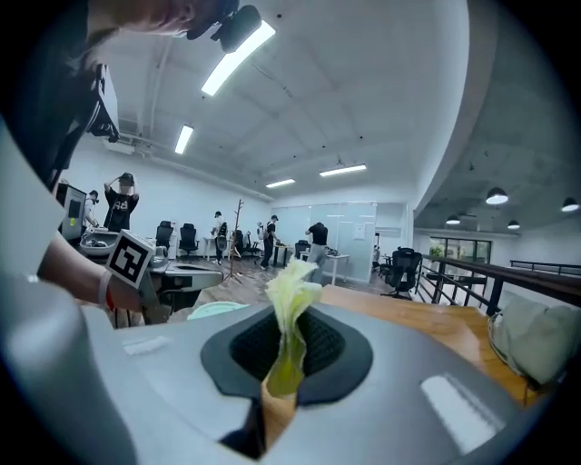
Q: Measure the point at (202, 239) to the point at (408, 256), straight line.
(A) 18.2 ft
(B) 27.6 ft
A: (A) 18.2 ft
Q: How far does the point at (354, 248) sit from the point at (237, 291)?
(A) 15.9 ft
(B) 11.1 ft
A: (B) 11.1 ft
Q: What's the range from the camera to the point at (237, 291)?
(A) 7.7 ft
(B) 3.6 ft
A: (A) 7.7 ft
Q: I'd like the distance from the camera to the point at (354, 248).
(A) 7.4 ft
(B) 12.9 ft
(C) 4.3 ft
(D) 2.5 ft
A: (B) 12.9 ft
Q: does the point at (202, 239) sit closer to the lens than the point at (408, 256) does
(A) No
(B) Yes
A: (A) No
